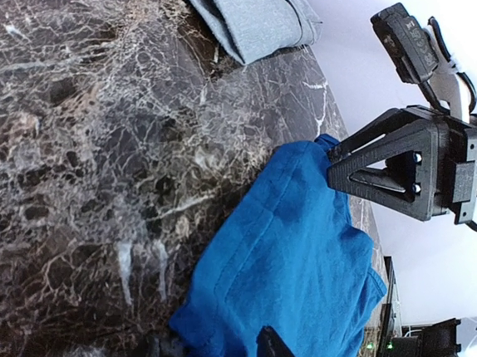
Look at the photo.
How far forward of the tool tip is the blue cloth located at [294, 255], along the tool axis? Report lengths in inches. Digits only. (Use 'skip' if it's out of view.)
2.0
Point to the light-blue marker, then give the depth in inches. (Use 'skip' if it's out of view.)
skip
